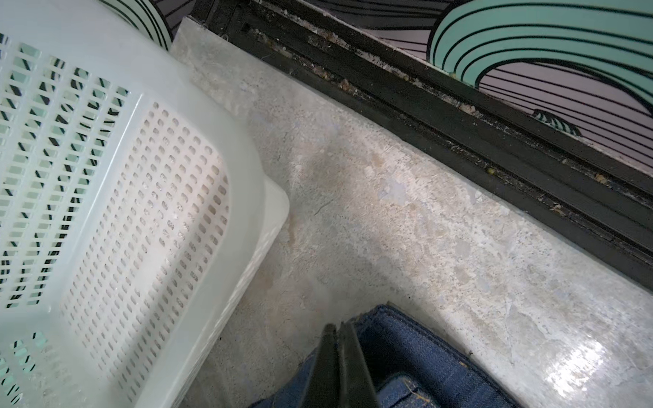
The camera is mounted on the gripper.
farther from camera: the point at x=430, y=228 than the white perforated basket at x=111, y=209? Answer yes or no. No
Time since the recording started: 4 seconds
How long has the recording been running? 4 seconds
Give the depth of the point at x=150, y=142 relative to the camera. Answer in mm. The camera is separated from the point at x=150, y=142 by 232 millimeters.
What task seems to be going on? Probably picking up laundry
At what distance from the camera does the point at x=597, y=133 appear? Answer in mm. From the viewpoint of this photo, the point at x=597, y=133 is 150 millimeters away.
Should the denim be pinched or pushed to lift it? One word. Pinched
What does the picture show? A white perforated plastic basket and a dark blue denim item lie on a pale, marbled surface beside a dark grooved track and a patterned teal and grey area.
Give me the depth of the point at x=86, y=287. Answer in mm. The camera sees the point at x=86, y=287 at a depth of 260 millimeters.
